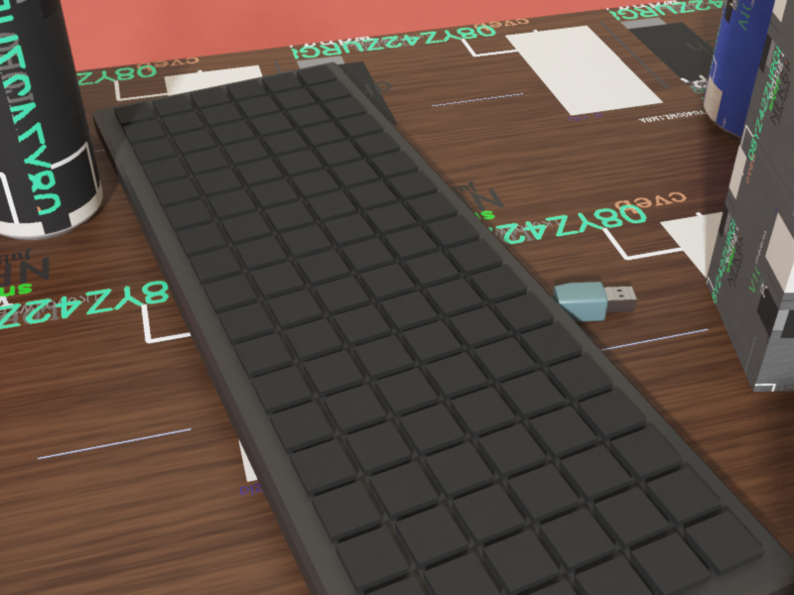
depth at the plug at (594, 299)	38.5 cm
the spot at pixel (718, 152) camera distance	49.1 cm
the keyboard at (410, 364) camera depth	35.0 cm
